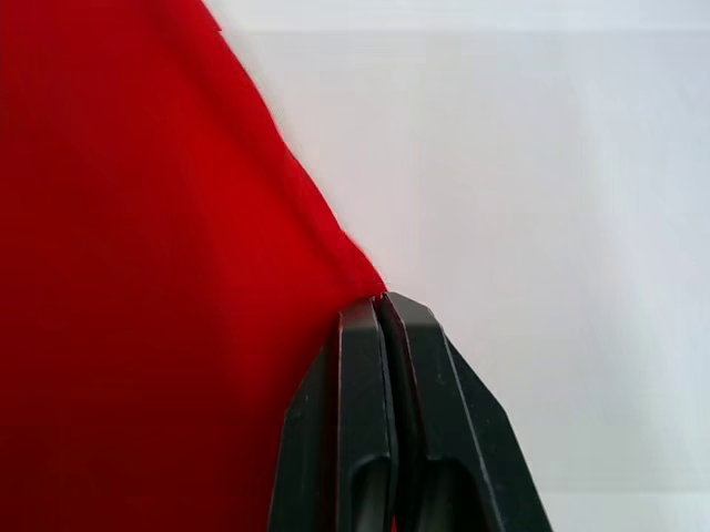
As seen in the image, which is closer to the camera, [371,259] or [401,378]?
[401,378]

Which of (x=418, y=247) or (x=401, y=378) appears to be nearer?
(x=401, y=378)

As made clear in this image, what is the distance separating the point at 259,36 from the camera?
0.110m

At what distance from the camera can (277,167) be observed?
0.324ft

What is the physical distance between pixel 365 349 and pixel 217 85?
0.237 ft

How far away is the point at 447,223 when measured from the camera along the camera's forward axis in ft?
0.349

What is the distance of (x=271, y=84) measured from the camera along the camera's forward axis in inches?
4.20

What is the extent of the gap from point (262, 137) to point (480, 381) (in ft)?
0.231

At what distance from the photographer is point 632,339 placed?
0.105m

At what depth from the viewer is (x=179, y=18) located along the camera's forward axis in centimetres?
10.4

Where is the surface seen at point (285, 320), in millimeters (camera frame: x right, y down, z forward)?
(-15, 12, 93)

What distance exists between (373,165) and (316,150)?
0.014 m

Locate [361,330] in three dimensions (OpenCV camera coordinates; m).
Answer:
(0.001, 0.011, 0.073)

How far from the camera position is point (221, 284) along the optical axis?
9.3 centimetres

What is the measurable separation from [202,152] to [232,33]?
0.116 feet

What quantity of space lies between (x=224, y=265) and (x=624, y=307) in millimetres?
96

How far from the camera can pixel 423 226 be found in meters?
0.104

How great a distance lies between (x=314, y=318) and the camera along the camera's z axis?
0.094 metres

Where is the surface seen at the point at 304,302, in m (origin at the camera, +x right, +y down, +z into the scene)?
(-0.011, 0.009, 0.094)

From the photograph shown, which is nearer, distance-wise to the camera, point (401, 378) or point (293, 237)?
point (401, 378)

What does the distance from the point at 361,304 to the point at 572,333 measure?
0.182 feet
